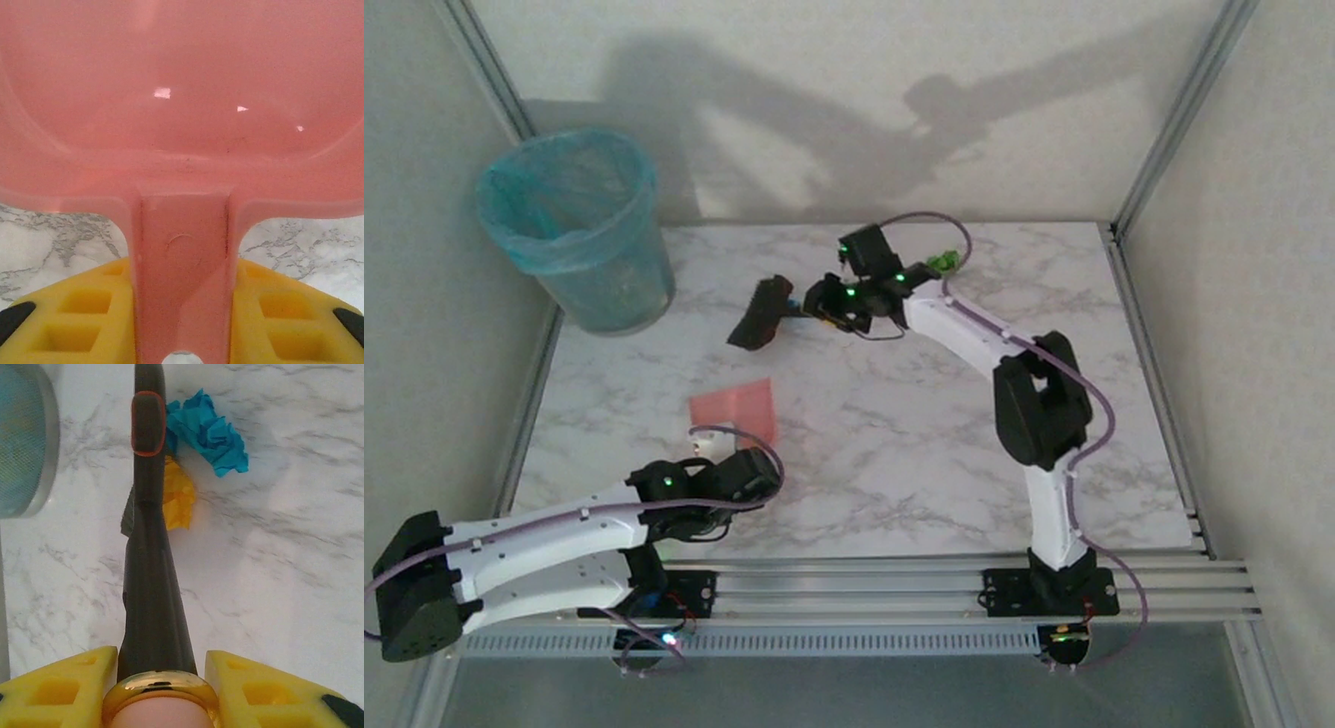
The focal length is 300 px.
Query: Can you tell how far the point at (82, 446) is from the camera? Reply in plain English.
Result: Around 32.5 cm.
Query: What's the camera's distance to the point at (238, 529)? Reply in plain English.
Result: Looks like 21.7 cm.
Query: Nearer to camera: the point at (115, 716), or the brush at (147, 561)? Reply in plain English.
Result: the point at (115, 716)
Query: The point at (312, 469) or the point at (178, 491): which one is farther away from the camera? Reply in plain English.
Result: Probably the point at (178, 491).
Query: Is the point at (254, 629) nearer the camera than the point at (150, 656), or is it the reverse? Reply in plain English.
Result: The point at (150, 656) is in front.
